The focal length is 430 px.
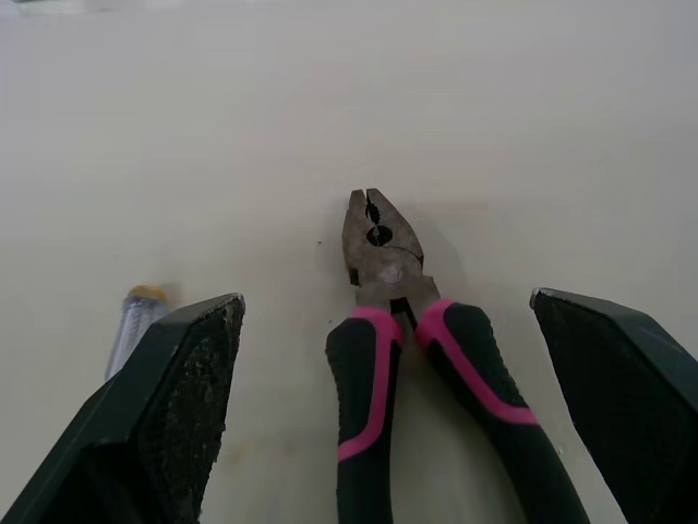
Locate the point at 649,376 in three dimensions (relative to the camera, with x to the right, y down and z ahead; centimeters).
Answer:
(4.4, 1.7, 6.3)

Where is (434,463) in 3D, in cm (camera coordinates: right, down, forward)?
(2.2, 5.5, 11.7)

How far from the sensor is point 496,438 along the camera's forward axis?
106mm

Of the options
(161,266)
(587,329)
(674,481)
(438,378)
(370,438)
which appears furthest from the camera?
(161,266)

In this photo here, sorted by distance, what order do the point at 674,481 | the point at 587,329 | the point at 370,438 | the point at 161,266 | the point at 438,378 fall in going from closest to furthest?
the point at 674,481
the point at 587,329
the point at 370,438
the point at 438,378
the point at 161,266

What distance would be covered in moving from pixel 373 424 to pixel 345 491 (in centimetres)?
1.6

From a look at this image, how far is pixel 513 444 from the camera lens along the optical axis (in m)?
0.103

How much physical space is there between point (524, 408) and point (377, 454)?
3.8 centimetres

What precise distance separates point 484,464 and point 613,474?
4.9cm

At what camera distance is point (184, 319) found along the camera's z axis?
0.249 ft

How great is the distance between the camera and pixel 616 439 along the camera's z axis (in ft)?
0.234

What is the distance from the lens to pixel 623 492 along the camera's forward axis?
0.232 feet

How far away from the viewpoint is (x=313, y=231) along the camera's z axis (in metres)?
0.179

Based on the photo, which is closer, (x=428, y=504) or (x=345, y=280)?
(x=428, y=504)

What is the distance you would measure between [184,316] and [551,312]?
0.256ft

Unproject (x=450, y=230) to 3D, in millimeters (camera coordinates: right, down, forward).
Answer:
(40, -13, 176)

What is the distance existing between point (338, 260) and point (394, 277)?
0.035 meters

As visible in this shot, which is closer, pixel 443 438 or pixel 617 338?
pixel 617 338

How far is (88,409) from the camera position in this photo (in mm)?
59

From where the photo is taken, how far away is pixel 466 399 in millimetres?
114

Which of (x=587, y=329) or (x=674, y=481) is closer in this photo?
(x=674, y=481)

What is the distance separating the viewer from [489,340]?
0.120 meters

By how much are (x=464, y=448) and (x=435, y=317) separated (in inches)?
1.46
